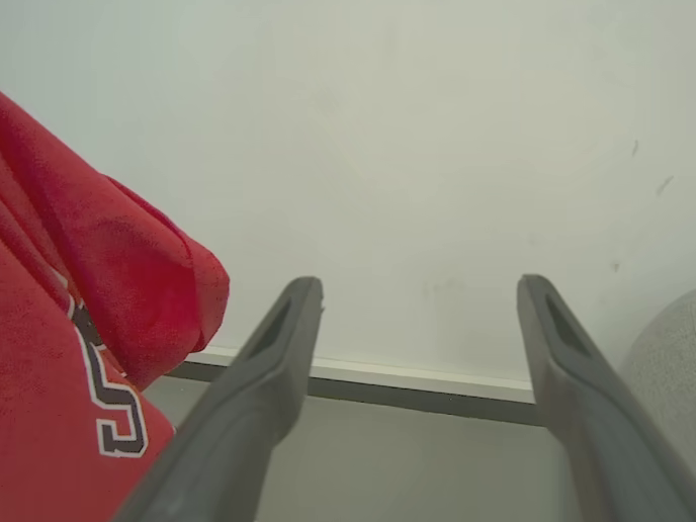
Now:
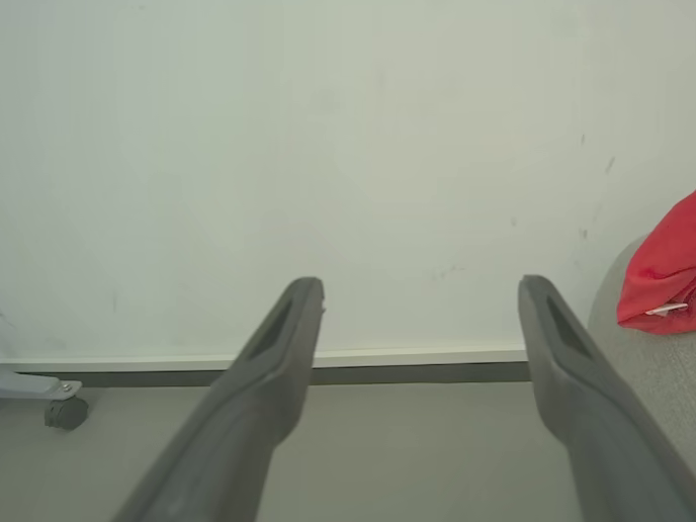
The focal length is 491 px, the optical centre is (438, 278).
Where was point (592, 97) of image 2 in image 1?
[659, 96]
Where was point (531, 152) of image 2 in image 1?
[570, 155]
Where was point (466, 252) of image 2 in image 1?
[471, 266]
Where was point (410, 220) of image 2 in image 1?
[407, 217]
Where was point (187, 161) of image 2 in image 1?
[145, 108]
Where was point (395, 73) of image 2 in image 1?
[411, 30]
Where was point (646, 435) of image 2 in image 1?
on the gripper
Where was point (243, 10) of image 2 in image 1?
out of view
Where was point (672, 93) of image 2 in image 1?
out of view
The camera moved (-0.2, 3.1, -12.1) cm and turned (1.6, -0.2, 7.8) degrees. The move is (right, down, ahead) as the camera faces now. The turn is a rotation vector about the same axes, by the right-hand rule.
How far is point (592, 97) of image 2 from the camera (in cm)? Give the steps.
In image 1: (659, 96)
Lens distortion: small
With the camera's turn undone = (659, 96) rotated by (-1.6, 0.2, -7.8) degrees = (633, 83)
Parallax in x = 633 - 592 = 41 px
Pixels from centre = 633 - 438 = 195 px
Depth = (focal length * move right - pixels from centre * move ahead) / parallax = (491 * (-0.2) - 195 * (-12.1)) / 41 = (-98.2 - (-2359.5)) / 41 = 2261.3 / 41 = 55.2 cm
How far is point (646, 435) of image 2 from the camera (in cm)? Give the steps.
In image 1: it moves with the camera, so can't triangulate
Estimated depth: about 7.1 cm
